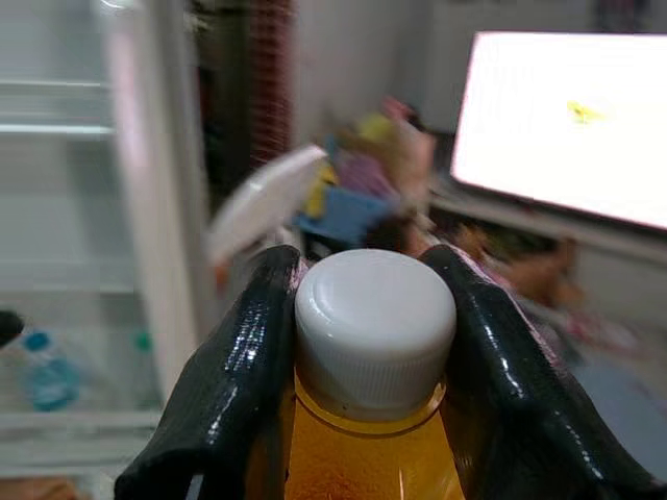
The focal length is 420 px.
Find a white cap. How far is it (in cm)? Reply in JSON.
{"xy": [376, 311], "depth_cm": 7.0}
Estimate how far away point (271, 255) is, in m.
0.087
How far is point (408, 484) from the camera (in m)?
0.082
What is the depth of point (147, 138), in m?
0.468
